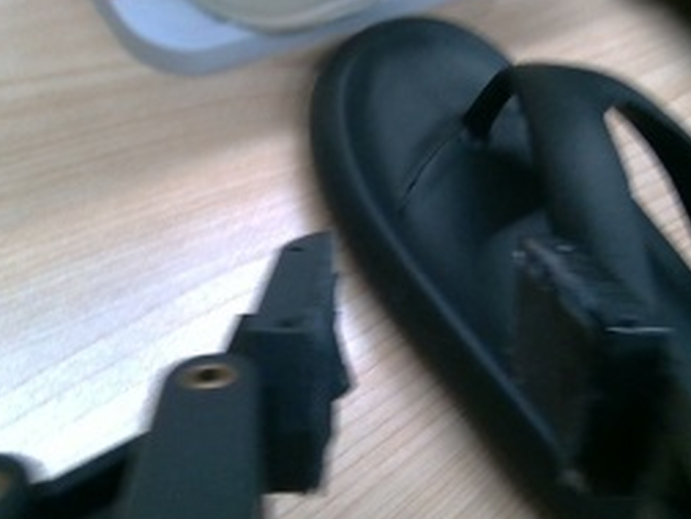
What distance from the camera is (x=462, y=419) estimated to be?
18.7cm

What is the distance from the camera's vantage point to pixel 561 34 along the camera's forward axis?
29.8 cm

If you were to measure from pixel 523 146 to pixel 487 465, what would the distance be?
11.9 cm

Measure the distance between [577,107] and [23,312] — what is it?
171 millimetres

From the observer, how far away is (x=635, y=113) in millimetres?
203

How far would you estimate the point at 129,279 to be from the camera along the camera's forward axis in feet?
0.575

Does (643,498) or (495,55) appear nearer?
(643,498)

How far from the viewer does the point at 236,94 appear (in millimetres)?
218

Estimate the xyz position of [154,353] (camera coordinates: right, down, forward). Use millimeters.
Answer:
(-53, 27, 168)

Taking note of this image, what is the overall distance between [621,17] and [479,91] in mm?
150

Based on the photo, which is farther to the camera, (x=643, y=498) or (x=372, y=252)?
(x=372, y=252)

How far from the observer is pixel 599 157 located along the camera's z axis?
17.3 centimetres

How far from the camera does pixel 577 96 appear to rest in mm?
184

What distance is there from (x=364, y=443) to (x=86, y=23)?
172 millimetres

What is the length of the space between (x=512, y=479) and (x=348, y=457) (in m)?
0.054

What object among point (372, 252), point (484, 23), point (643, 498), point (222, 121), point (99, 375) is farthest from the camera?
point (484, 23)

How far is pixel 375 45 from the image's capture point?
0.747 feet

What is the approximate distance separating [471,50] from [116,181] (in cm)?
14.7

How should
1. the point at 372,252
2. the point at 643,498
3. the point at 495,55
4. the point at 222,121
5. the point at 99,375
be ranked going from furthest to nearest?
the point at 495,55, the point at 222,121, the point at 372,252, the point at 99,375, the point at 643,498

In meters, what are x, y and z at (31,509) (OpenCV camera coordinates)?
(-0.031, 0.025, 0.060)

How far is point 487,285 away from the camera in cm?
19.0

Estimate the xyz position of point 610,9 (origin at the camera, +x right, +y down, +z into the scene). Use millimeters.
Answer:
(146, -138, 323)

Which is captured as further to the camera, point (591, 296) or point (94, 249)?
point (94, 249)
